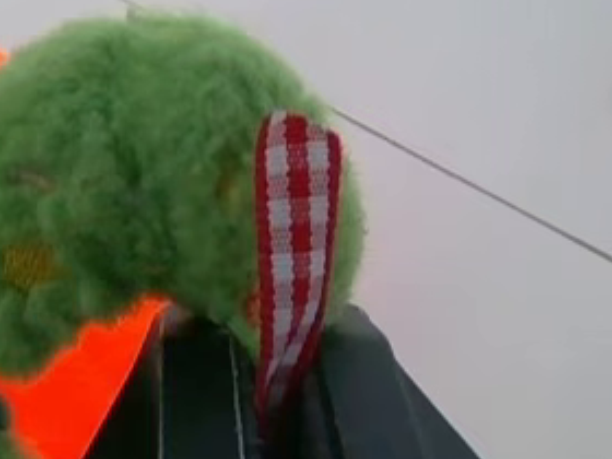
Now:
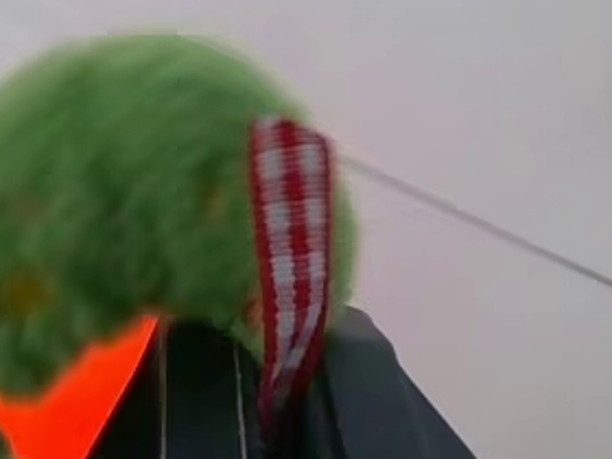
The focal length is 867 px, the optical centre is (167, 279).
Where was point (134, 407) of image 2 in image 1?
on the gripper
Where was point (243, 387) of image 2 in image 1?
on the gripper
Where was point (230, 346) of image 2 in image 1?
on the gripper
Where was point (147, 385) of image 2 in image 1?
on the gripper
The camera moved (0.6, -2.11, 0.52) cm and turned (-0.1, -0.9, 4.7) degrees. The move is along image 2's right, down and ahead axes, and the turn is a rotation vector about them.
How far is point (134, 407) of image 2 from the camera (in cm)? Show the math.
Same point in image 1: it moves with the camera, so can't triangulate
Estimated depth ≈ 8.5 cm
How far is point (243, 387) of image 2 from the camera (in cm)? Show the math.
Same point in image 1: it moves with the camera, so can't triangulate
Estimated depth ≈ 7.8 cm
